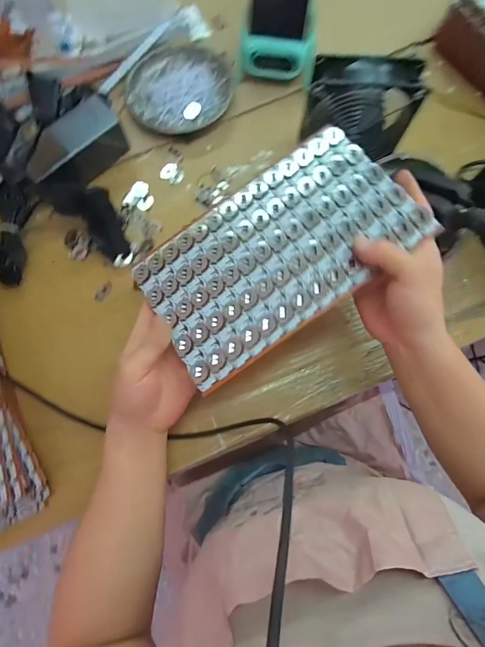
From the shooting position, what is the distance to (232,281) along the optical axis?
0.32 m

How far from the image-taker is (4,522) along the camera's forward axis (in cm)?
35.3

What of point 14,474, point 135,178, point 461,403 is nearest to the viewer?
point 461,403

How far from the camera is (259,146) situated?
460mm

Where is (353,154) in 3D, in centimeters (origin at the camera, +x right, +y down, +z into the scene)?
(10.7, -16.2, 33.0)

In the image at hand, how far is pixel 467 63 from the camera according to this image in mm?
460

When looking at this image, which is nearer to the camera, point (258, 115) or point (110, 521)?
point (110, 521)

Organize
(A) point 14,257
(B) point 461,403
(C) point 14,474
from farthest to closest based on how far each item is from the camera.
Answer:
(A) point 14,257 > (C) point 14,474 > (B) point 461,403

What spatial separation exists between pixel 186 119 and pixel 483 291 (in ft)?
1.46

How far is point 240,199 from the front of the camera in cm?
34.0

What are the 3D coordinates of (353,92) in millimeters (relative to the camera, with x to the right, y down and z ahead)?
(121, -249, 371)

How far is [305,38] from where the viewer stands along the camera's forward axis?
0.43m

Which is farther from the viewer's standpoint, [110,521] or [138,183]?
[138,183]

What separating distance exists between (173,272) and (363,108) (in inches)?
11.06

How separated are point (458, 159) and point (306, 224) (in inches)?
12.72

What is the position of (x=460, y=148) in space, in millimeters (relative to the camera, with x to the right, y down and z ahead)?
(299, -240, 471)

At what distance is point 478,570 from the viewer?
0.20 meters

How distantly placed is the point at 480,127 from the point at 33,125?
1.818 ft

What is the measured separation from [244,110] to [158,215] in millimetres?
188

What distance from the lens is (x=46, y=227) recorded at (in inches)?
16.91

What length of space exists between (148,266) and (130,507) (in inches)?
8.97

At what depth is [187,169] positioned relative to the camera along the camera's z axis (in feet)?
1.50

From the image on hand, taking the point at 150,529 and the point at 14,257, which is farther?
the point at 14,257
